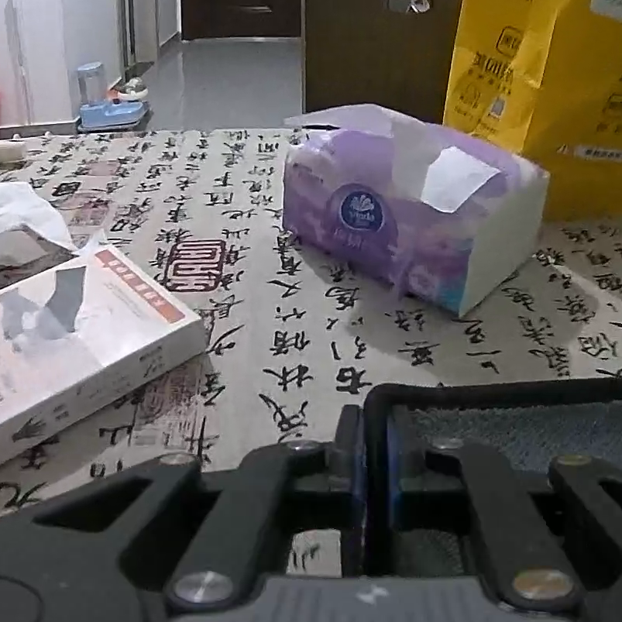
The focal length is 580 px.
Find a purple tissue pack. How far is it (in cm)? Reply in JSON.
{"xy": [432, 209], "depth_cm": 27.5}
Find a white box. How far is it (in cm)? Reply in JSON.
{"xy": [23, 362], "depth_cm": 21.6}
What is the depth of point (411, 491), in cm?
8.9
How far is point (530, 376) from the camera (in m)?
0.270
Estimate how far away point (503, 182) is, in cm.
29.7
